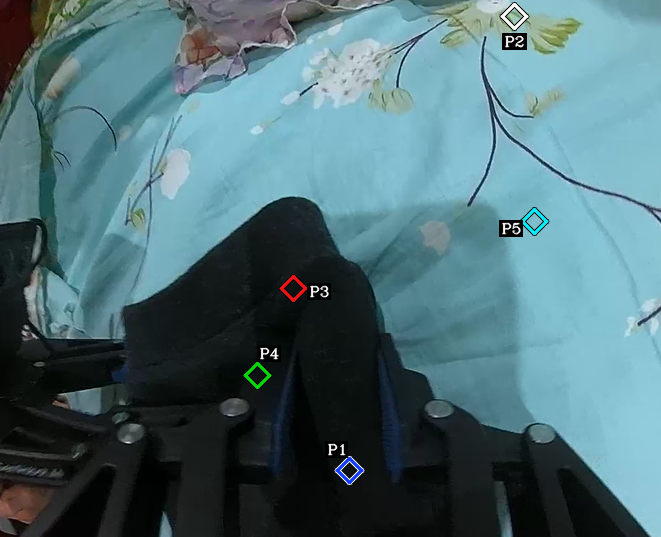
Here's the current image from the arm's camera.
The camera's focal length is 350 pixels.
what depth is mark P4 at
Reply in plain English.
From the viewpoint of this photo, mark P4 is 9.1 cm away.
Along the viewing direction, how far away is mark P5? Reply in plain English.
From where the picture was taken, mark P5 is about 9.3 cm away.
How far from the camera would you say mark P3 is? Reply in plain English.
Mark P3 appears at a camera distance of 10.4 cm.
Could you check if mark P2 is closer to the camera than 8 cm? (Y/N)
N
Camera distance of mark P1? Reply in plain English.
From the viewpoint of this photo, mark P1 is 8.1 cm away.
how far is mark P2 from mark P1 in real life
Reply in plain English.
The distance separating mark P1 and mark P2 is roughly 17.9 cm.
